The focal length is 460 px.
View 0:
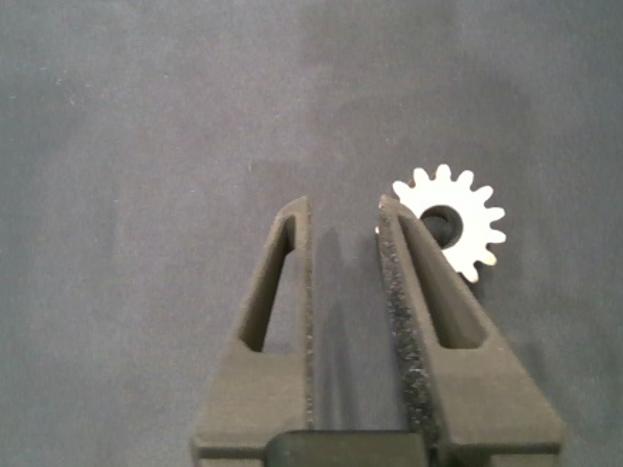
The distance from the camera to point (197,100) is 19.2 centimeters.
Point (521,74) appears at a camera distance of 17.7 centimeters.
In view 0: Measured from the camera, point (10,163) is 20.1 centimeters away.
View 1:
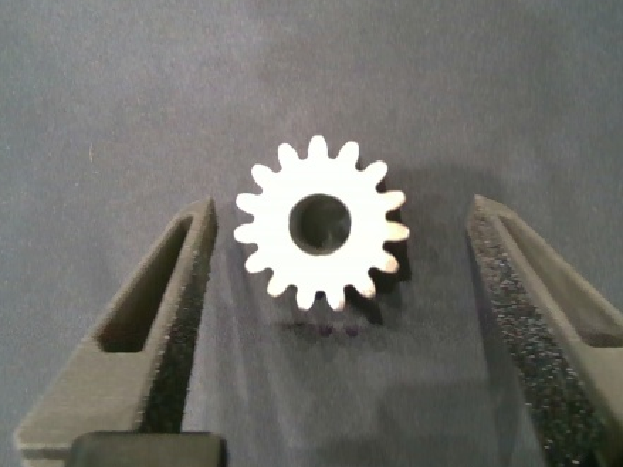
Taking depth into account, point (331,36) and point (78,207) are 9.4 centimeters apart.
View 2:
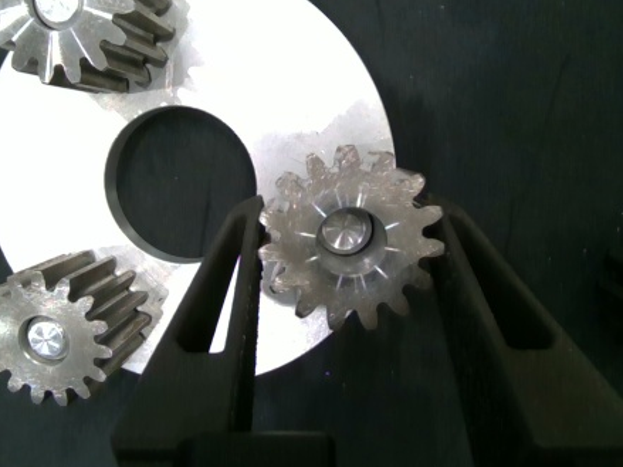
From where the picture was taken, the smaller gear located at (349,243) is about 10.8 centimeters away.
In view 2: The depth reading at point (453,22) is 13.7 centimeters.
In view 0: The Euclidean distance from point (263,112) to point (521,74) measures 10.2 centimeters.
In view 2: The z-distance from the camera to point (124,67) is 12.3 centimeters.
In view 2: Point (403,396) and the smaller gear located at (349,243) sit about 8.0 centimeters from each other.
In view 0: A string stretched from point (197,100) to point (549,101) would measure 13.9 centimeters.
